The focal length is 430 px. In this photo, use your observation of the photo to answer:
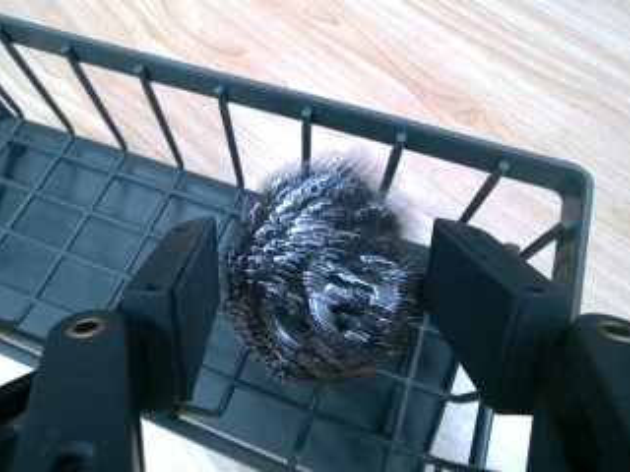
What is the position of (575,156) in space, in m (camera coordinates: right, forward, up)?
(0.139, 0.237, 0.043)

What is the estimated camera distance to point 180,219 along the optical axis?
174mm

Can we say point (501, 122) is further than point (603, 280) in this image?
Yes

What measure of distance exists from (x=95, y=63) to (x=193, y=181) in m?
0.059

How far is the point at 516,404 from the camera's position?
0.078 m

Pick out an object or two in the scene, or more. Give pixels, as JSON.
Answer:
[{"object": "steel scourer", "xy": [319, 286]}]

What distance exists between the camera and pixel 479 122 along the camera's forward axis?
9.67 inches

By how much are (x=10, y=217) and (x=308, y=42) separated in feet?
0.642

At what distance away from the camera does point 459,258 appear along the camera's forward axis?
88mm

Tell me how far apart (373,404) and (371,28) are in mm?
230

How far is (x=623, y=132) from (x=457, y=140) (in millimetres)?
189

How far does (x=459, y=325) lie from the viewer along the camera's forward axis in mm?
89

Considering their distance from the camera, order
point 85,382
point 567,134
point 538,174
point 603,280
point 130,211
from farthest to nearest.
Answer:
point 567,134 > point 603,280 > point 130,211 > point 538,174 > point 85,382

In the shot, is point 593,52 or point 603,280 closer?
point 603,280

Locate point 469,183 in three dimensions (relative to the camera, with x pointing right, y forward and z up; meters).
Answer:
(0.080, 0.228, 0.027)

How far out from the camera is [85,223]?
0.176 m

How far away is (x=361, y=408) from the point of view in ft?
0.511

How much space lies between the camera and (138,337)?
0.231 feet
